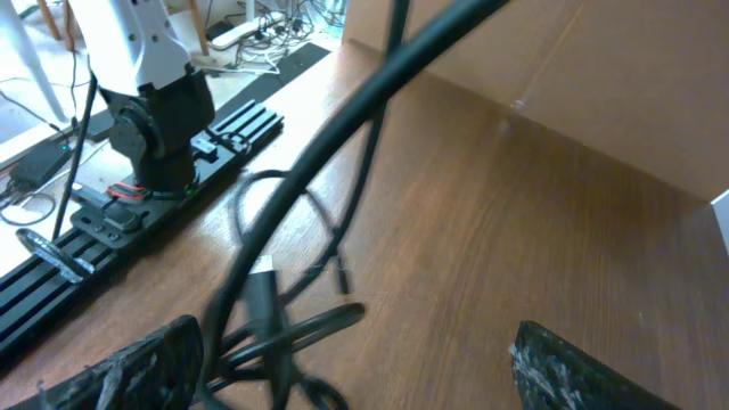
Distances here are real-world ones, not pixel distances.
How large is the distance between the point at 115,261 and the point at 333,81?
0.471 m

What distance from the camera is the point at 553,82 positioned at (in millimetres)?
701

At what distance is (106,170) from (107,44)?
1340mm

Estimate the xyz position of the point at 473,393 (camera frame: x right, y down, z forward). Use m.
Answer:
(0.116, 0.195, 0.380)

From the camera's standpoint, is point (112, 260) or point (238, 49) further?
point (238, 49)

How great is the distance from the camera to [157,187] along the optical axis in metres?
0.400

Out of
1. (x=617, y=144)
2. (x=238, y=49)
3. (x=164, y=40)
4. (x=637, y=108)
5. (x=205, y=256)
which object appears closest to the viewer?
(x=164, y=40)

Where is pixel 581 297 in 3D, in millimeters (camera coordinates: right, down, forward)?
(295, 125, 492)

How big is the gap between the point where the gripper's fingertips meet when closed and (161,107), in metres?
0.312

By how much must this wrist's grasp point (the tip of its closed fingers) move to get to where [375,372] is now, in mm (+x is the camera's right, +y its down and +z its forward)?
(14, 135, 276)

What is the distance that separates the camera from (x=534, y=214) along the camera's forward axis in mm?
578

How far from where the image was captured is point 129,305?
35.9 centimetres

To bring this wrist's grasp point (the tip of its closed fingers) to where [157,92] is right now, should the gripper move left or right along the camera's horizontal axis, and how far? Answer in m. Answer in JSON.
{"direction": "left", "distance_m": 0.175}

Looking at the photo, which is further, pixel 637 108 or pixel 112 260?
pixel 637 108

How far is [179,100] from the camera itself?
0.338 meters

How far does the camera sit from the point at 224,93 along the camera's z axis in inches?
73.23

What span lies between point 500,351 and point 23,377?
45.3 centimetres

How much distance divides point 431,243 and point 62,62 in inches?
81.26

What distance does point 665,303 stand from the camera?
1.708 ft

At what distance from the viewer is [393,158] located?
0.587 metres

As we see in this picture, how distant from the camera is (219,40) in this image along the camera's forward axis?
7.009 feet

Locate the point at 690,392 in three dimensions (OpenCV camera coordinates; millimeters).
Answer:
(392, 223, 437)

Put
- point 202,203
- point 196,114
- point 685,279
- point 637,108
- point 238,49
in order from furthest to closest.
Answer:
point 238,49, point 637,108, point 685,279, point 202,203, point 196,114

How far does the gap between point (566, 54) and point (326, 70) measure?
1.444 feet

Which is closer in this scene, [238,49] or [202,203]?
[202,203]

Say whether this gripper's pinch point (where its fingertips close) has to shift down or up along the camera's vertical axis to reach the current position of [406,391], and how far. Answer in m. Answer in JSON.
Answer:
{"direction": "down", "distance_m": 0.151}

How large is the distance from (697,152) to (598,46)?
278 mm
